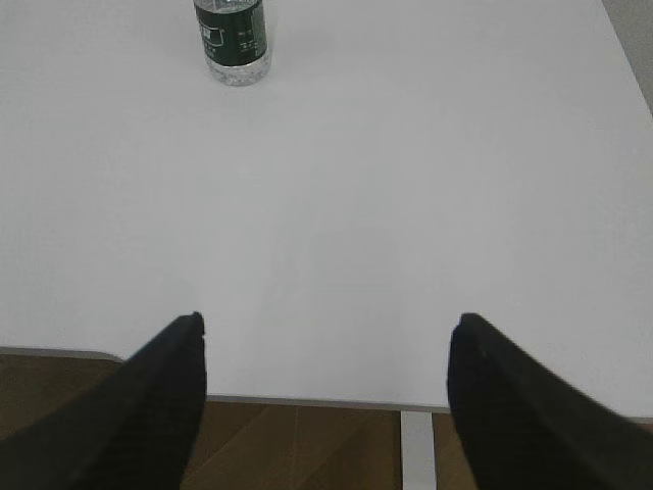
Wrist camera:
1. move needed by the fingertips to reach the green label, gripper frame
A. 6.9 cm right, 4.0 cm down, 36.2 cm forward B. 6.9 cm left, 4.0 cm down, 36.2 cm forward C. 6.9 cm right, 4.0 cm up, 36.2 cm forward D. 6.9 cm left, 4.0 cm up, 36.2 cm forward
D
